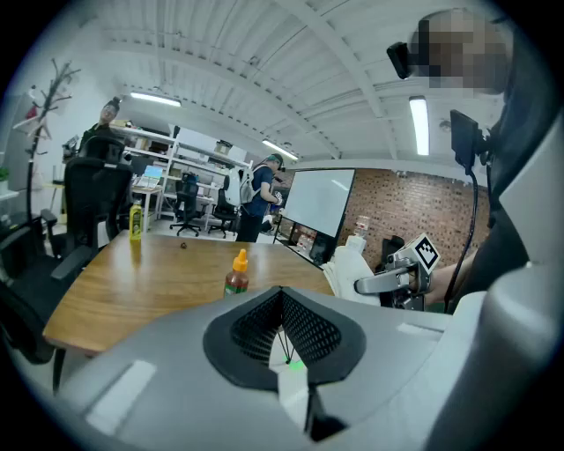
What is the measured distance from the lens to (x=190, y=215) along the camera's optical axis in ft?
7.382

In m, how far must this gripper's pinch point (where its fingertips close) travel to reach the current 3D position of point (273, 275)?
0.493

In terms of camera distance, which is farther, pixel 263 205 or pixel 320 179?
pixel 320 179

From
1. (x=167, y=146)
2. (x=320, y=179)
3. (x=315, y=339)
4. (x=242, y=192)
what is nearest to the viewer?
(x=315, y=339)

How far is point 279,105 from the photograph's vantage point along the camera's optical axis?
2.112 metres

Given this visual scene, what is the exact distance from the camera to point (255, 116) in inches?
108.34

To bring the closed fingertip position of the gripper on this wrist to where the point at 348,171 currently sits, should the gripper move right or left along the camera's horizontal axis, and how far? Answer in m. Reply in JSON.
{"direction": "right", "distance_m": 0.872}

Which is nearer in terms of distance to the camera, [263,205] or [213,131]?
[263,205]

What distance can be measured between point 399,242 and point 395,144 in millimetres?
2045

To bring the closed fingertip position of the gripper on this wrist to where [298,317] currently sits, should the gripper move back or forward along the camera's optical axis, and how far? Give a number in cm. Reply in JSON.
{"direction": "back", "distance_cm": 3.0}

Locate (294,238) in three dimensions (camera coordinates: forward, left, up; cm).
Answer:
(425.1, -40.6, -47.1)

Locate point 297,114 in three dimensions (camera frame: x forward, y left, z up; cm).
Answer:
(238.2, -32.8, 236.3)

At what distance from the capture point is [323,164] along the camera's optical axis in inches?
162.59

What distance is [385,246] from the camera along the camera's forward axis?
7.262 feet

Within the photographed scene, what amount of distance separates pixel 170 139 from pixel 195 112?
0.990 m

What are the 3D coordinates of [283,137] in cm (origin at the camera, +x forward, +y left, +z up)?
(359.0, -3.4, 257.8)

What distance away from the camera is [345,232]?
3.262m

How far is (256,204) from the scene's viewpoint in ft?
4.974

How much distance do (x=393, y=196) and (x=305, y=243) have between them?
8.243 ft

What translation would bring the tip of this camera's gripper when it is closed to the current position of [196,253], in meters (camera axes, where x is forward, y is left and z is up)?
(0.417, 0.391, -0.079)

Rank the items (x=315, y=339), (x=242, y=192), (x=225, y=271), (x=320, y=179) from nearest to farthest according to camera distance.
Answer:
(x=315, y=339)
(x=225, y=271)
(x=242, y=192)
(x=320, y=179)

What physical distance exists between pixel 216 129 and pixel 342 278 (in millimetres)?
4562

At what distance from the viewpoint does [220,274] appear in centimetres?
45.2

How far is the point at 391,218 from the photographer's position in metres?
2.461

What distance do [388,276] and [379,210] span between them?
3.276 m

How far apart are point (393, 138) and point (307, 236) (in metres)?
3.102
